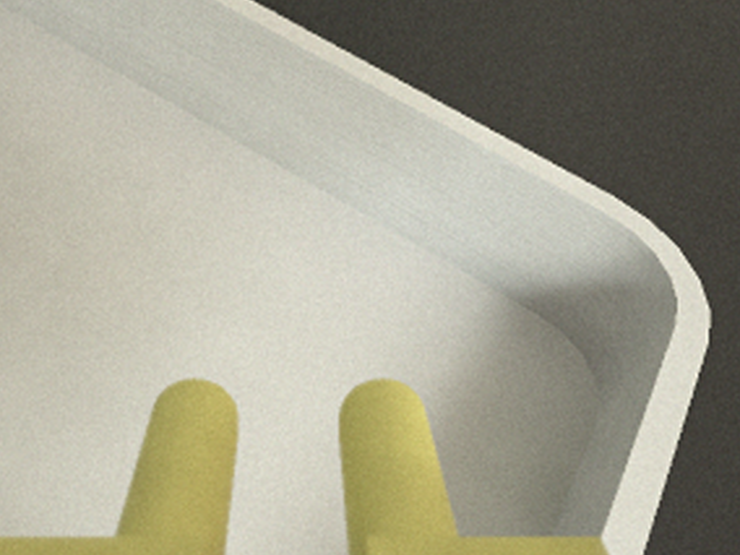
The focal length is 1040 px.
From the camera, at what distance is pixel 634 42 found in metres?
0.360

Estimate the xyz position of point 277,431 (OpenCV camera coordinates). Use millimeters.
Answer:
(-19, 30, 209)

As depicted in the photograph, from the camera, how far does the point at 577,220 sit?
9.12 inches

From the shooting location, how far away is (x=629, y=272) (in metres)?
0.230

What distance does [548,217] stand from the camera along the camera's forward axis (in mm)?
235

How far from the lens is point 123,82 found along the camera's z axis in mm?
264

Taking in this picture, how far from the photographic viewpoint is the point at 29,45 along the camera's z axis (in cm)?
26.2

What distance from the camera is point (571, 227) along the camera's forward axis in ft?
0.766

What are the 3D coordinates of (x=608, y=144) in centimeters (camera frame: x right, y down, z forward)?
(7.1, -4.0, 31.4)

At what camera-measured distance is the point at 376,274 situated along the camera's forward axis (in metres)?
0.245

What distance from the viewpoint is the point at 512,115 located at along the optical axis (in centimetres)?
31.0
